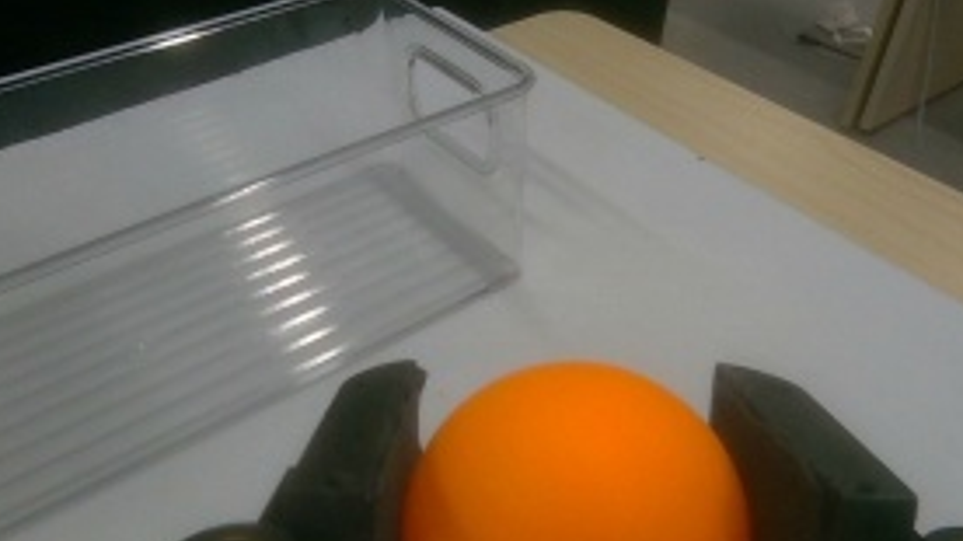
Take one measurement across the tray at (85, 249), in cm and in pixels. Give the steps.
Real size ≈ 12.1 cm
Opposite edges: (7, 78), (183, 442)
Apparent size = √((183 - 7)² + (442 - 78)²) = 404 px
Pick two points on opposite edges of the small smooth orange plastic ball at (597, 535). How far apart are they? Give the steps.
Real size ≈ 3.4 cm
Opposite edges: (406, 535), (748, 535)
Apparent size = 748 - 406 = 342 px
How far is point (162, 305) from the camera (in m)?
0.262
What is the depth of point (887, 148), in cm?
155.2
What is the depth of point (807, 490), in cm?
7.1
